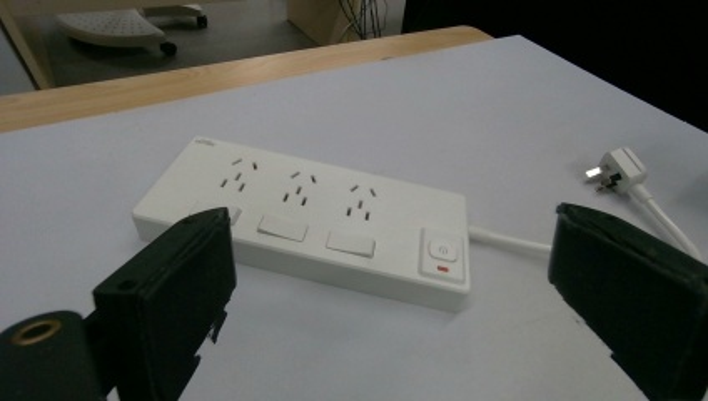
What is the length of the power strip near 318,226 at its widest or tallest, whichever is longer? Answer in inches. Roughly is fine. About 8 inches.
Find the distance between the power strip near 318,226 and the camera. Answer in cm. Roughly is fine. About 23 centimetres.
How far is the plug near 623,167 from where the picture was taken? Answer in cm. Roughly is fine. About 32 centimetres.
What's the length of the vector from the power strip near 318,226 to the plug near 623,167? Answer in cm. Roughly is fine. About 28 centimetres.
